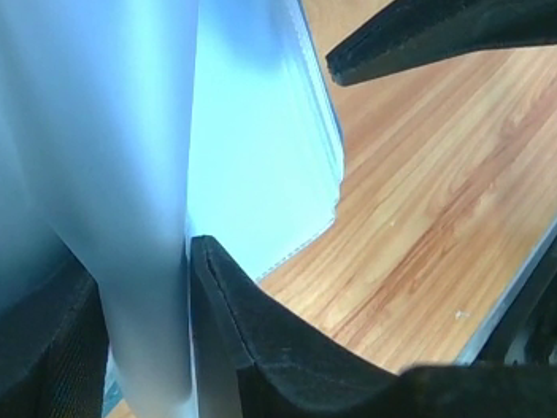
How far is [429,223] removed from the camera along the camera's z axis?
0.283 metres

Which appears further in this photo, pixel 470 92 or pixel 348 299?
pixel 470 92

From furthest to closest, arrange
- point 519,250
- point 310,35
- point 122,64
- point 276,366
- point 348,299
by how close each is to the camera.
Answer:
point 519,250
point 348,299
point 310,35
point 122,64
point 276,366

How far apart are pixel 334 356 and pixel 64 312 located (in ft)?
0.126

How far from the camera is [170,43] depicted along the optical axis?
0.118 metres

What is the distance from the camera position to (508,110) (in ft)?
1.103

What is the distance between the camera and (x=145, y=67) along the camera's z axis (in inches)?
4.52

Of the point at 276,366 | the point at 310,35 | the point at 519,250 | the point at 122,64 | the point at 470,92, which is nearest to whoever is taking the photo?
the point at 276,366

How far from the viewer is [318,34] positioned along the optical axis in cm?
20.7

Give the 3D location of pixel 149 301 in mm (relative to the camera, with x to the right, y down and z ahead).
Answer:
(-24, 17, 126)

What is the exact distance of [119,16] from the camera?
109mm

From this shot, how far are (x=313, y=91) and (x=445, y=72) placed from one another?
125 millimetres

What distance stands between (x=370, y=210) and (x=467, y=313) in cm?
10.4

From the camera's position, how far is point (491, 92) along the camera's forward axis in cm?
31.6

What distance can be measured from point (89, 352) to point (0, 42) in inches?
2.16

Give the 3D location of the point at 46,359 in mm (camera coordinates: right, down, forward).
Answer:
(-27, 18, 78)

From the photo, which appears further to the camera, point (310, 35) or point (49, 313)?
point (310, 35)

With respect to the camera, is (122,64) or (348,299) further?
(348,299)

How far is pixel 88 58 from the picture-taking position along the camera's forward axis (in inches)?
4.28

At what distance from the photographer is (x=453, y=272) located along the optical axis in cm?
30.7

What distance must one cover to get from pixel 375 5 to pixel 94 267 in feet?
0.489

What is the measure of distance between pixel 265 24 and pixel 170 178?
0.146 feet

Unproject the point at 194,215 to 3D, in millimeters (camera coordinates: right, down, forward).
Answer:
(-18, 1, 142)
